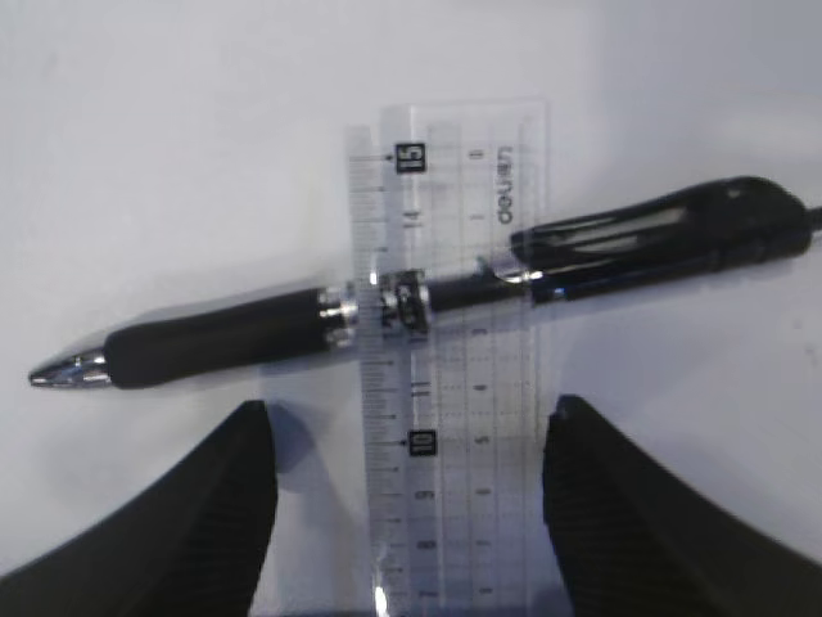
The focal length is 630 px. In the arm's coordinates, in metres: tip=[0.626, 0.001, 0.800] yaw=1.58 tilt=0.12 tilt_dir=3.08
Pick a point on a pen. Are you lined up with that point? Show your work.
Pen: at (717, 225)
Where the gripper would land: (407, 416)
Gap right in the image ≈ 0.052 m
Gap up in the image ≈ 0.038 m
Image right, in the arm's axes = (cos(yaw), sin(yaw)) = (cos(1.58), sin(1.58)) = (-0.009, 1.000)
Image up, in the arm's axes = (-sin(yaw), cos(yaw)) = (-1.000, -0.009)
Move = gap right * image right + gap up * image up = 0.052 * (-0.009, 1.000) + 0.038 * (-1.000, -0.009) = (-0.038, 0.052) m
Target = tip + move = (0.626, 0.001) + (-0.038, 0.052) = (0.588, 0.053) m
Distance to move = sqrt((-0.038)^2 + 0.052^2) = 0.064 m
Lined up (within 0.02 m)? 0.064 >= 0.02, so no
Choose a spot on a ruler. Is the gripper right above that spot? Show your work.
Ruler: at (446, 179)
Where the gripper would land: (407, 416)
Gap right in the image ≈ 0.006 m
Gap up in the image ≈ 0.045 m
Image right, in the arm's axes = (cos(yaw), sin(yaw)) = (cos(1.58), sin(1.58)) = (-0.009, 1.000)
Image up, in the arm's axes = (-sin(yaw), cos(yaw)) = (-1.000, -0.009)
Move = gap right * image right + gap up * image up = 0.006 * (-0.009, 1.000) + 0.045 * (-1.000, -0.009) = (-0.045, 0.006) m
Target = tip + move = (0.626, 0.001) + (-0.045, 0.006) = (0.581, 0.007) m
Distance to move = sqrt((-0.045)^2 + 0.006^2) = 0.045 m
Lined up (within 0.02 m)? 0.045 >= 0.02, so no
